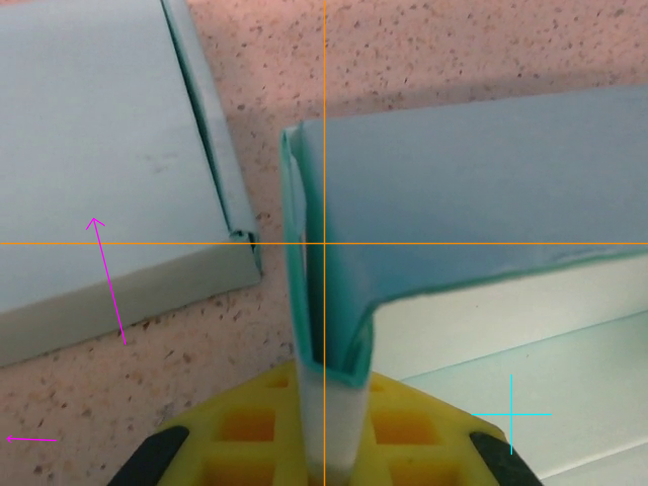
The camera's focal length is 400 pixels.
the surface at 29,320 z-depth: 0.104 m
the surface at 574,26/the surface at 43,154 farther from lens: The surface at 574,26
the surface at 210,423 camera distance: 0.064 m
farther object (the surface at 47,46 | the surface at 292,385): The surface at 47,46
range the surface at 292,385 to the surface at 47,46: 0.128 m
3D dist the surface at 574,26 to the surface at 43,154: 0.242 m
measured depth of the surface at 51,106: 0.115 m
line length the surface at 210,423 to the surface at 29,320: 0.072 m
